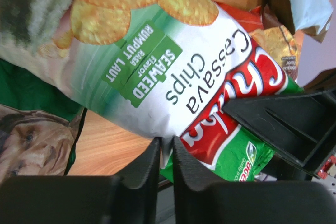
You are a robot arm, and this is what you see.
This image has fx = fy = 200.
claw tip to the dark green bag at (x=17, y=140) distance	10.3 centimetres
